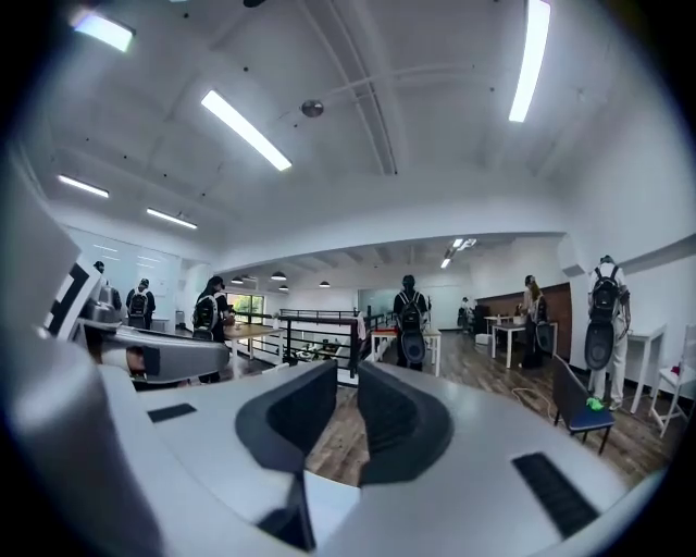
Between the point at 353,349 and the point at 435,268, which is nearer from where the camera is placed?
the point at 353,349

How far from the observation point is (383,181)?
2.639m

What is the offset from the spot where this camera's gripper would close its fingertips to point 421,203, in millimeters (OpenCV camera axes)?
(1158, -1276, 2246)

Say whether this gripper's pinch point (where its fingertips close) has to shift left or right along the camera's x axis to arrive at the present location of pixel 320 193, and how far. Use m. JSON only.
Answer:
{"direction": "left", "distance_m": 0.589}

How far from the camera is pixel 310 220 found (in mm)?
3117

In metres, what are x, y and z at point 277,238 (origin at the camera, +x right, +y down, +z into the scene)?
(-1.571, -0.919, 3.379)

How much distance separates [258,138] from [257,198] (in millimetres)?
2325

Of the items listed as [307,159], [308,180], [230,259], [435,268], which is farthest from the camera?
[435,268]

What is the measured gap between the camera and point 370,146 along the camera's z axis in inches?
84.67

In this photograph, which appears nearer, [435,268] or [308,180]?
[308,180]

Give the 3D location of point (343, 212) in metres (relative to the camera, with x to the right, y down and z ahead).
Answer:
(-0.112, -1.240, 2.861)

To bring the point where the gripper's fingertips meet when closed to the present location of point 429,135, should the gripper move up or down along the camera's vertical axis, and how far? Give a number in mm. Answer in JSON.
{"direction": "up", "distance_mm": 2144}

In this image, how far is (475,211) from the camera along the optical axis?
2005mm

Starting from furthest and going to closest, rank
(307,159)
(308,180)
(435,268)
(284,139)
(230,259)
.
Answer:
(435,268), (230,259), (308,180), (307,159), (284,139)

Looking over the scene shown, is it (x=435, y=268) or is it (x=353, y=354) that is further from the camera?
(x=435, y=268)

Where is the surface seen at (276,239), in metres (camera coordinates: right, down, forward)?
(-1.598, -0.896, 3.383)

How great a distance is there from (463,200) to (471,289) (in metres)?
5.445

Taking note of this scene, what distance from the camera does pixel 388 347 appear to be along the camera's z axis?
4.706 metres

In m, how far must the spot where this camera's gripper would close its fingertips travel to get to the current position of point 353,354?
2.586

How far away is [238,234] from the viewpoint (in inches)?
159.86

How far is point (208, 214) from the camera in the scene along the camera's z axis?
11.844ft

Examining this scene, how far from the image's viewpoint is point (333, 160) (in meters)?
2.456

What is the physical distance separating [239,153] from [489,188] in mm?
4147

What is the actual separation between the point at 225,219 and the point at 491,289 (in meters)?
9.090

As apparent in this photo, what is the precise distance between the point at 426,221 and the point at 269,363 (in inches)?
146.53

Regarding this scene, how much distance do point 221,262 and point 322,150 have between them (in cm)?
429.5

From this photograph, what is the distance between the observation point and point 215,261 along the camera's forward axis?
4.263 meters
